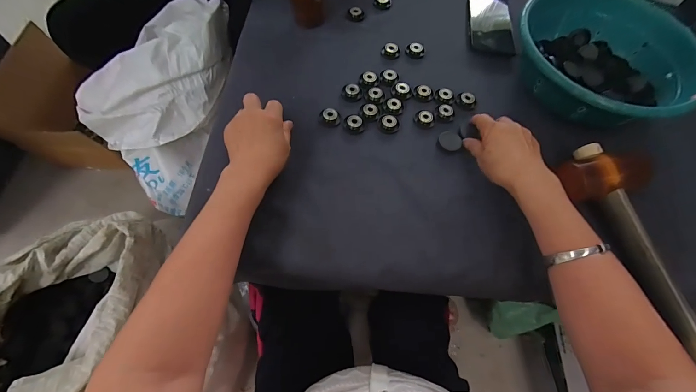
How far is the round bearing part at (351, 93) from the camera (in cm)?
48.6
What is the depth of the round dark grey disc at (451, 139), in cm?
44.1
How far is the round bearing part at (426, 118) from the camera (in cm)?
46.2
